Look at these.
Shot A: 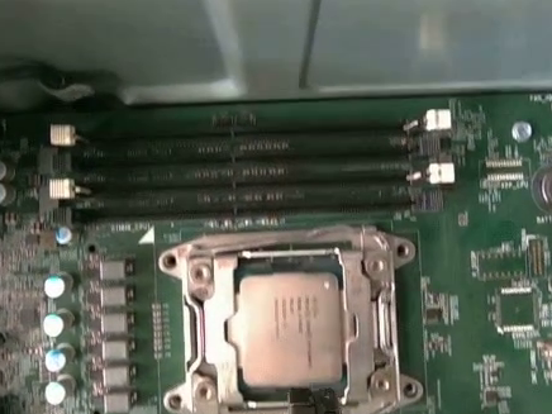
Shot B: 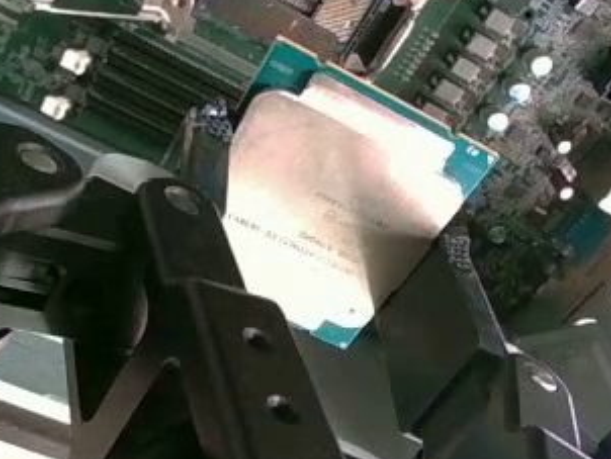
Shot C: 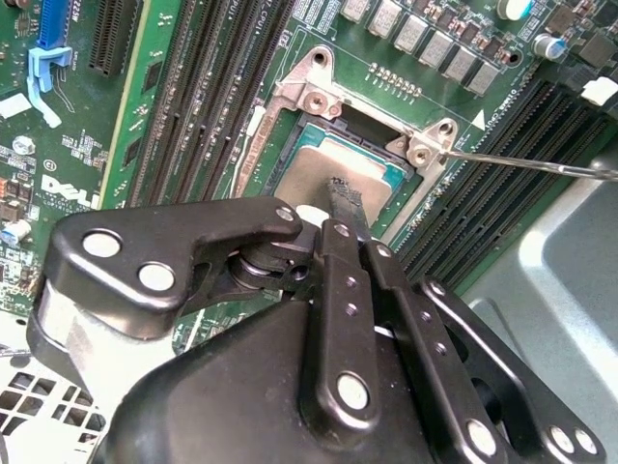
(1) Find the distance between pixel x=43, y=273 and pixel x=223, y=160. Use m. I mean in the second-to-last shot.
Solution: 0.041
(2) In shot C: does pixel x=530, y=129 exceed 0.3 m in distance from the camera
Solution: No.
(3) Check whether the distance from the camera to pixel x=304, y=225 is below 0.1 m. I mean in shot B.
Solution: No.
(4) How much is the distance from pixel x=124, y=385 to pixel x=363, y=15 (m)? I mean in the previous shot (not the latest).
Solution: 0.221
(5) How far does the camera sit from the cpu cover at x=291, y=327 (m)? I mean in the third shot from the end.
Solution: 0.194
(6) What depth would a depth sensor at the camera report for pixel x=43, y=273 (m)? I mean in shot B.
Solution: 0.105
